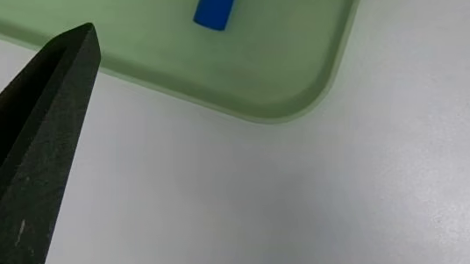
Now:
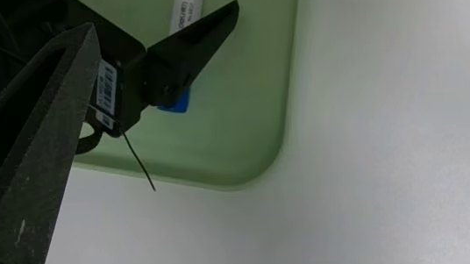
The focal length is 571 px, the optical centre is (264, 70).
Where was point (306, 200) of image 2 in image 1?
[341, 143]
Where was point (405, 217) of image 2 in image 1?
[442, 175]
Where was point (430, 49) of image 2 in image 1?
out of view
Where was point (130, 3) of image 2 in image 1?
out of view
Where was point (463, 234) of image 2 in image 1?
out of view
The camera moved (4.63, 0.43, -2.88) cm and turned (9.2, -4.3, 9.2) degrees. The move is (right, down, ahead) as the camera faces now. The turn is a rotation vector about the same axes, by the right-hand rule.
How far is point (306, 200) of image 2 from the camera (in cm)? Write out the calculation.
Same point in image 1: (341, 143)
Lens distortion: small
Without the rotation = (341, 143) rotated by (-9.2, 4.3, -9.2) degrees = (407, 223)
Shift in x = 407 − 306 = 101 px
Pixels from centre = 407 − 264 = 143 px
Depth = (focal length × move right − pixels from centre × move ahead) / shift = (571 × 4.63 − 143 × (-2.88)) / 101 = (2643.73 − (-411.84)) / 101 = 3055.57 / 101 = 30.3 cm
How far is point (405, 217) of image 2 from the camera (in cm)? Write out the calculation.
Same point in image 1: (442, 175)
Lens distortion: small
Without the rotation = (442, 175) rotated by (-9.2, 4.3, -9.2) degrees = (522, 241)
Shift in x = 522 − 405 = 117 px
Pixels from centre = 522 − 264 = 258 px
Depth = (focal length × move right − pixels from centre × move ahead) / shift = (571 × 4.63 − 258 × (-2.88)) / 117 = (2643.73 − (-743.04)) / 117 = 3386.77 / 117 = 28.9 cm
